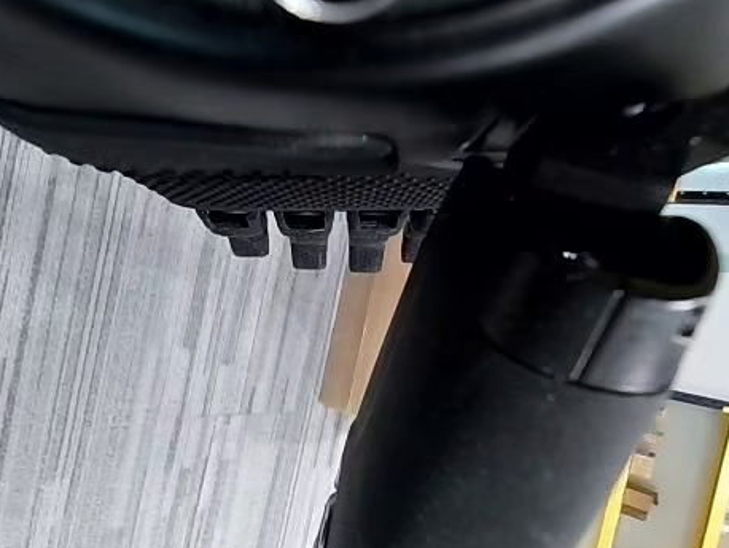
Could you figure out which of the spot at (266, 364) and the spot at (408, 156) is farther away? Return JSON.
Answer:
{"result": "spot at (266, 364)"}
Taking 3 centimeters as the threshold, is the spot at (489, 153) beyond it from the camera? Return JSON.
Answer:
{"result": true}
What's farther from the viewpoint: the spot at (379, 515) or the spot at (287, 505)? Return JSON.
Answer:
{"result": "spot at (287, 505)"}
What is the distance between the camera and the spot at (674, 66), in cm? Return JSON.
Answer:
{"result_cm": 5.3}
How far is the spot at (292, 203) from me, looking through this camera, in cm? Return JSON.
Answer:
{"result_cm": 11.6}
